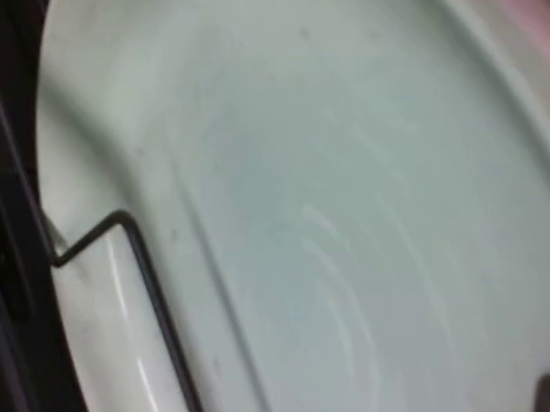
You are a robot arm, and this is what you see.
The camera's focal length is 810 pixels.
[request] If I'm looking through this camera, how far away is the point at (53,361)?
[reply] approx. 0.262 m
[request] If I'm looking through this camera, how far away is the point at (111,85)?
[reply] approx. 0.224 m
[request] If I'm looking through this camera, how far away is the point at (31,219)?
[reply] approx. 0.268 m
